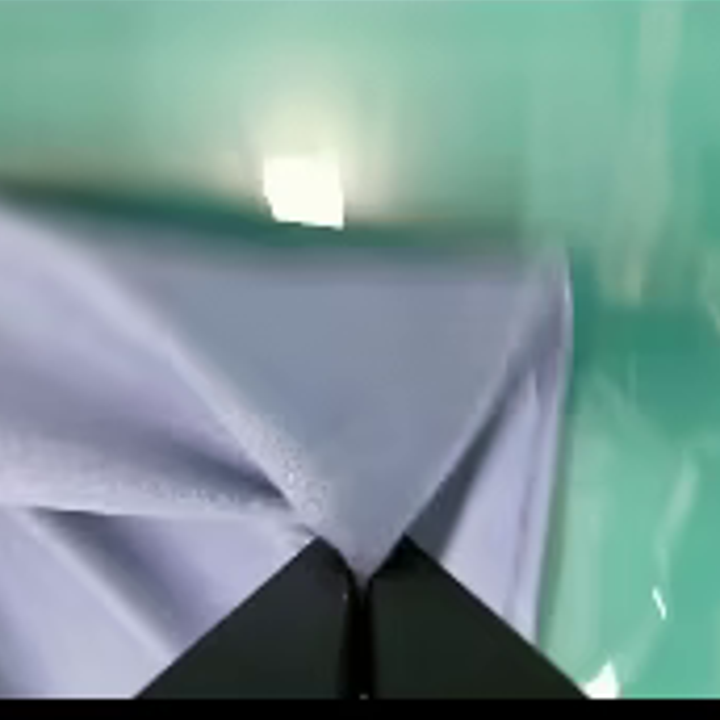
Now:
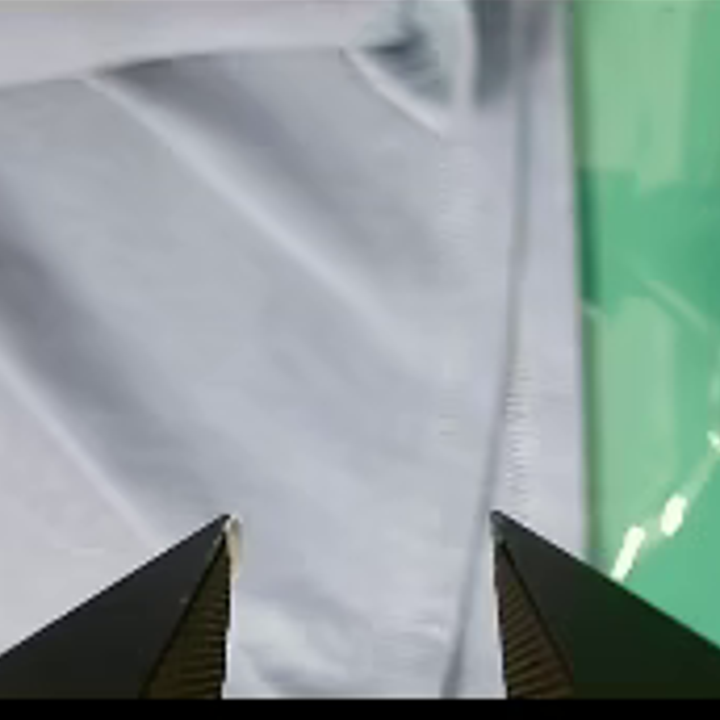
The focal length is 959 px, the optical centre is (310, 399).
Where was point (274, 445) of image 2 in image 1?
out of view
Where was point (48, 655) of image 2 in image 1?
on the gripper
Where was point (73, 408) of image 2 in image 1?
out of view
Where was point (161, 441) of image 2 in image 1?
out of view
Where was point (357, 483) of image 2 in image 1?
out of view
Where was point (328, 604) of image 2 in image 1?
out of view
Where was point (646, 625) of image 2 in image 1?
on the gripper
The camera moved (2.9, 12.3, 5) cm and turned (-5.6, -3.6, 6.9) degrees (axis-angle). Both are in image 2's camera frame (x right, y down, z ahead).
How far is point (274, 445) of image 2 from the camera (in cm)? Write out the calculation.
Same point in image 1: out of view, so can't triangulate
Depth by eye ≈ 29.7 cm
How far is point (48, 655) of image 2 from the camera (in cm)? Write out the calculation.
Same point in image 1: it moves with the camera, so can't triangulate
Depth by eye ≈ 11.1 cm
